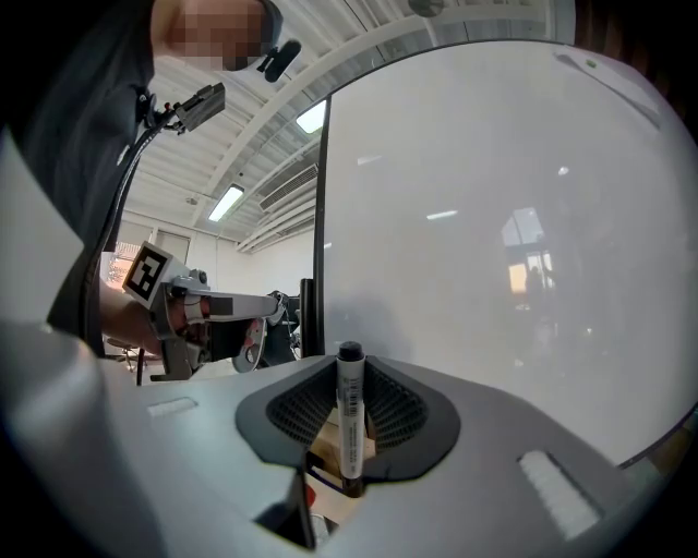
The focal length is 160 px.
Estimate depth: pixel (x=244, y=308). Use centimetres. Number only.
16.8

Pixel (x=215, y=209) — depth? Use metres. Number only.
2.027

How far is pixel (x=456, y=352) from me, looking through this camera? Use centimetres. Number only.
14.7

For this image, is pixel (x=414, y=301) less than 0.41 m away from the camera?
yes

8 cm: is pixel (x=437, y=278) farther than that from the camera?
yes

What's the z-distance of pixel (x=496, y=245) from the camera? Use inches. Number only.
5.4

